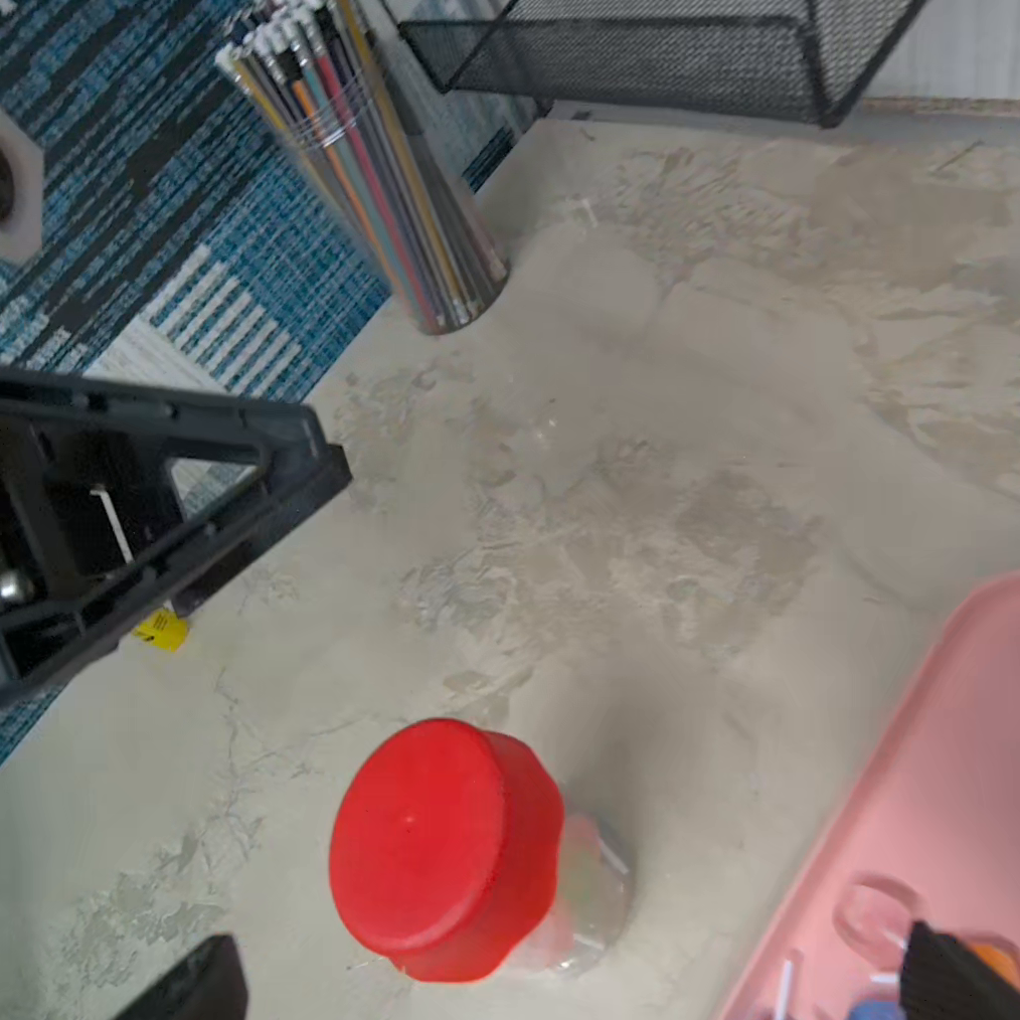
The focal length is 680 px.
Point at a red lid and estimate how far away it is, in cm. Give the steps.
Pixel: (445, 844)
Edges: (337, 819), (556, 886)
Apparent size = sqrt((556 - 337)^2 + (886 - 819)^2) = 229 px
Actual size ≈ 7.0 cm
Depth = focal length * actual size / apparent size = 680 * 7.0 / 229 = 20.8 cm
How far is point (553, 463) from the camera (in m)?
0.39
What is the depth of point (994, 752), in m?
0.23
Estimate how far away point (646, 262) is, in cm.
43.7
